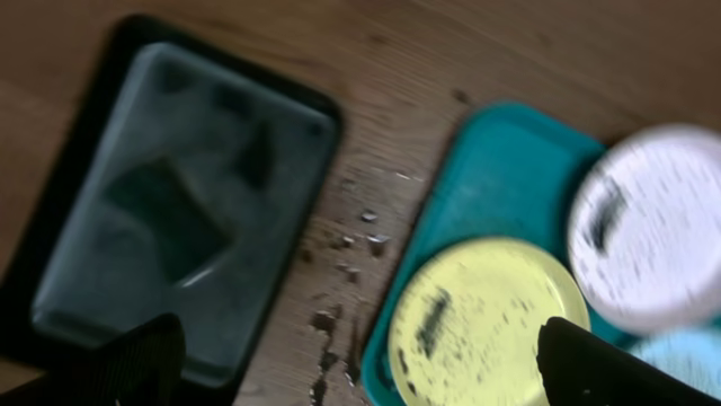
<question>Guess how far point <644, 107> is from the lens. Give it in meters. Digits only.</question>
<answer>0.354</answer>
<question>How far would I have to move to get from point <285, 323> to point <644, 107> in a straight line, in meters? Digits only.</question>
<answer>0.398</answer>
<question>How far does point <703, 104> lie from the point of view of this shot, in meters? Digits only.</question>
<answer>0.361</answer>
